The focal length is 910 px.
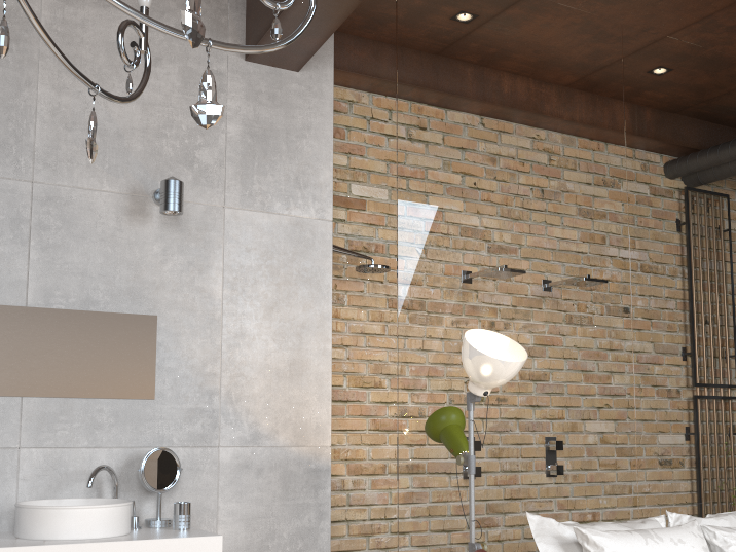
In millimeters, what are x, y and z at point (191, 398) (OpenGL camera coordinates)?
(-802, -557, -4132)

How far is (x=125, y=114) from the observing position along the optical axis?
4.19 m

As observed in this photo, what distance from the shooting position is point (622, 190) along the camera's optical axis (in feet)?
15.7

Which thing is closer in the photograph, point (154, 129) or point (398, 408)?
point (398, 408)

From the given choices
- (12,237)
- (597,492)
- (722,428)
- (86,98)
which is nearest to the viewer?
(12,237)

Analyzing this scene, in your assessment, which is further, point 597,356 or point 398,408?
point 597,356

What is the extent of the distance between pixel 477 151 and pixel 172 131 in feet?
4.71

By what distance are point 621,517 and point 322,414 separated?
157 centimetres

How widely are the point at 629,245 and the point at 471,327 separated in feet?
3.70

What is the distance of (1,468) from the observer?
370 cm

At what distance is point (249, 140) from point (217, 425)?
4.54 ft

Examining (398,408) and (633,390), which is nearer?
(398,408)

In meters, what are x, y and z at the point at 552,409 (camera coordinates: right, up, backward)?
(0.89, -0.64, -4.34)

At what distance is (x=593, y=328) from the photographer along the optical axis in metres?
4.55

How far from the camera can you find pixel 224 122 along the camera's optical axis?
14.5 ft

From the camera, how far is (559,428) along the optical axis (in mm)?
4347

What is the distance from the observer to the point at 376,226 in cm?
527

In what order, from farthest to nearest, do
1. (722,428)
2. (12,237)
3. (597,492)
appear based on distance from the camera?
(722,428)
(597,492)
(12,237)

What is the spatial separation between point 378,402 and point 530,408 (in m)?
1.08

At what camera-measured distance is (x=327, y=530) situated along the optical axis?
4.36 m

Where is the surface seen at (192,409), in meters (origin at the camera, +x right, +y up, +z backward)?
(-0.80, -0.61, -4.13)

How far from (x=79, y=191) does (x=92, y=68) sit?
57cm

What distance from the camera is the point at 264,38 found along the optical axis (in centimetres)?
435
